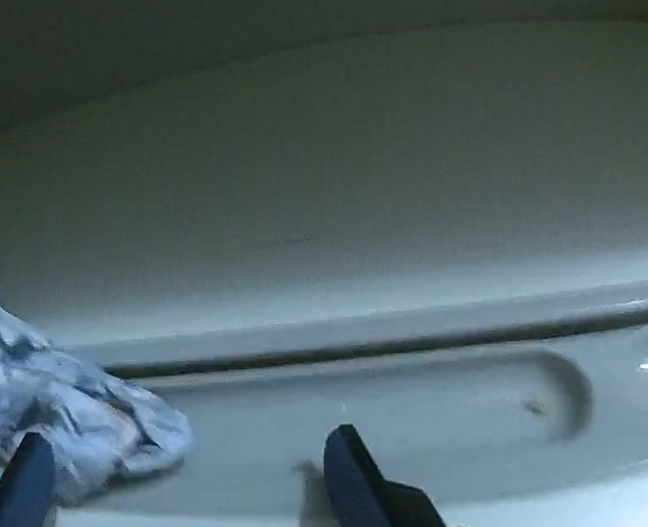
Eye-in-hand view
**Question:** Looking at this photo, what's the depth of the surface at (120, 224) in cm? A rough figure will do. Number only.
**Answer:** 20

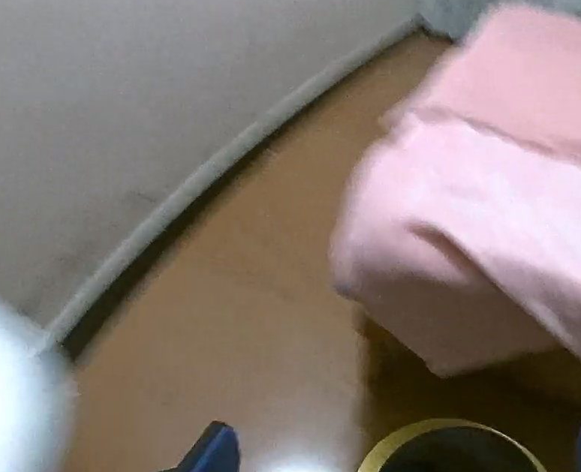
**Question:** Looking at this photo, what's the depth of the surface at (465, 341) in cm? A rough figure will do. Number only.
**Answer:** 51

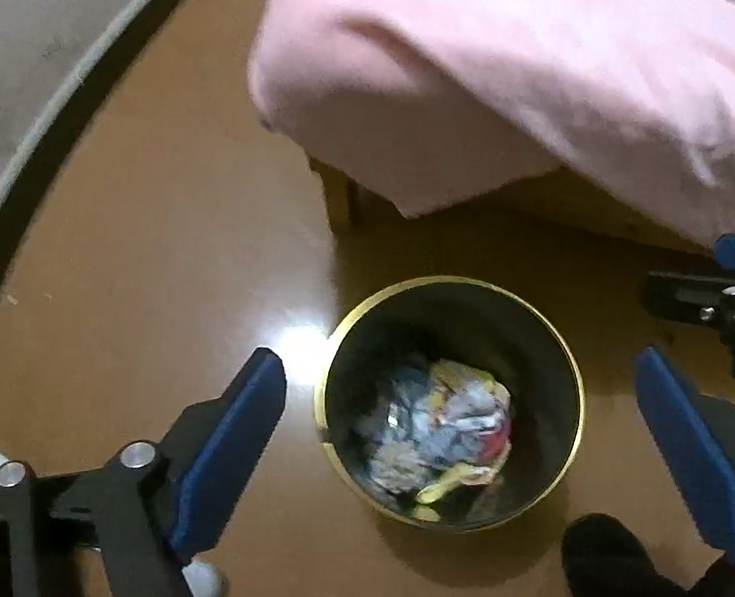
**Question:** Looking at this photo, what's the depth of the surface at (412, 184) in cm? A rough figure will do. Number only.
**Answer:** 46

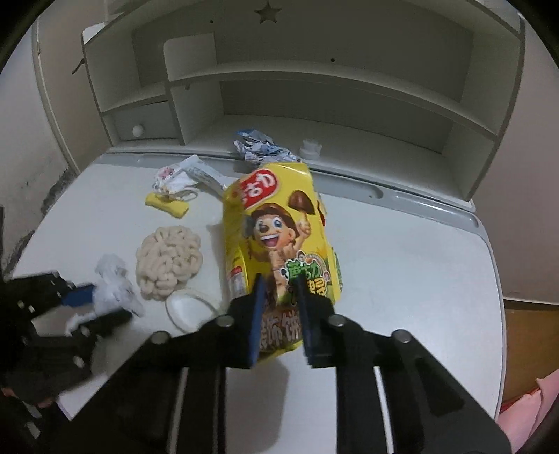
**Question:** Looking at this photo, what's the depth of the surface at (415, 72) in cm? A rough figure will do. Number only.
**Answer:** 23

